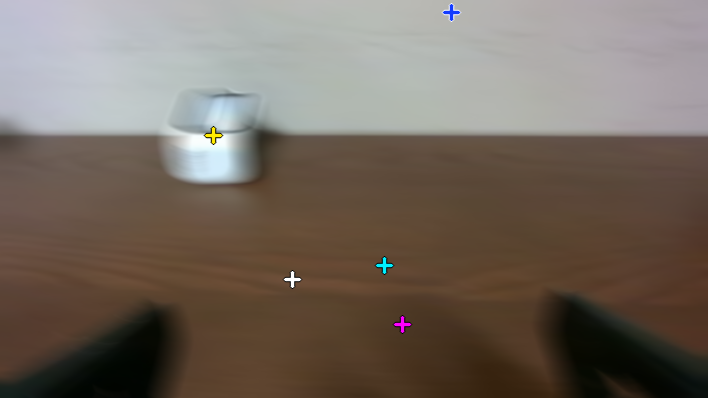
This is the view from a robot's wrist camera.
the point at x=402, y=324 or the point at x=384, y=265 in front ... the point at x=402, y=324
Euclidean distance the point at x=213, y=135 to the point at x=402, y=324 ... 0.318 m
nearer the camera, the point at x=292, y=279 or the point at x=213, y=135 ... the point at x=292, y=279
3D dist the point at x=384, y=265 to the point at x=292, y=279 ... 0.083 m
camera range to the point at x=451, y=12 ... 0.499 m
